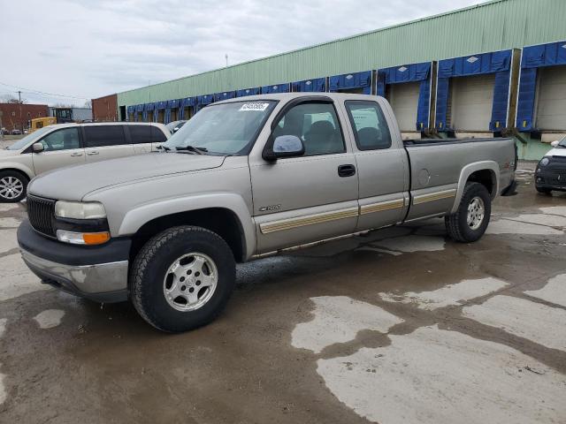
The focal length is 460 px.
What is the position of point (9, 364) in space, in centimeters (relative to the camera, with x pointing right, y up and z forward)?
(-188, -105, 316)

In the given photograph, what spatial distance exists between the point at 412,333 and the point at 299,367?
3.28 ft

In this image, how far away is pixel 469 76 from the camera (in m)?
19.1

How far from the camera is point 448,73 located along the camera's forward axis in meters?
19.1

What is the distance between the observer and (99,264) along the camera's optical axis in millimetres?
3121

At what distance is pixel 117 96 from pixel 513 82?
48.4 m

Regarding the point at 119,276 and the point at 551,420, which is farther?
the point at 119,276

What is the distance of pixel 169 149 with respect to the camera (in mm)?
4441

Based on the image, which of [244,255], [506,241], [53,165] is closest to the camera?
[244,255]

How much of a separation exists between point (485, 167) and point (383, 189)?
6.71ft

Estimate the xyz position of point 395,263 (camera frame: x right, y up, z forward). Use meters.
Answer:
(1.31, -0.60, 5.33)

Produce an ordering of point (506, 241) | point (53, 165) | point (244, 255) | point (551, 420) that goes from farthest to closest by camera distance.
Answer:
point (53, 165) > point (506, 241) > point (244, 255) > point (551, 420)

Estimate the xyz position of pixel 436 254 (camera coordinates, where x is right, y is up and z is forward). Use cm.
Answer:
(189, -53, 565)

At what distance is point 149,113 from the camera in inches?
1818

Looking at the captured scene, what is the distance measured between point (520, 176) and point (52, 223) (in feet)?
45.0

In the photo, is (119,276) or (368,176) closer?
(119,276)

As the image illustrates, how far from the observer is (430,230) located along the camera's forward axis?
692cm

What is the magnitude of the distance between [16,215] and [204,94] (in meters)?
29.5

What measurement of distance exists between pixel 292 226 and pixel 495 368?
1899 mm

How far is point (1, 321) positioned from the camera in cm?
388

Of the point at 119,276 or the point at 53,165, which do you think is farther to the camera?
the point at 53,165

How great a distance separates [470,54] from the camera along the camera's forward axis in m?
18.6

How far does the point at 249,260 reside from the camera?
399cm
